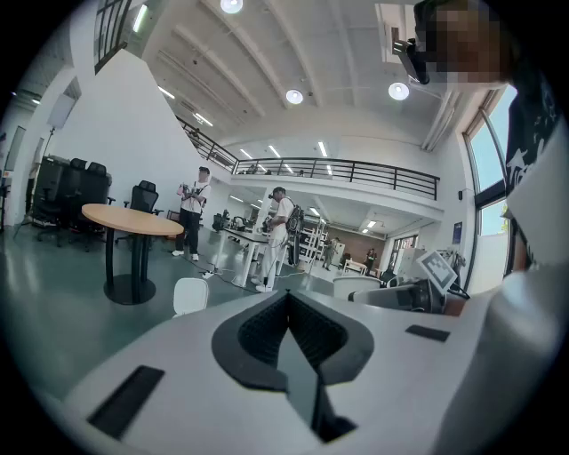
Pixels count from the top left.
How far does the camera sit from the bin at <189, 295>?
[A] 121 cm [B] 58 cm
B
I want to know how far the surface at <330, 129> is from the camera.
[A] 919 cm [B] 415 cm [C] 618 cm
B
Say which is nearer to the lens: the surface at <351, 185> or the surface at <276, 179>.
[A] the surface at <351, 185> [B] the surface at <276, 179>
A
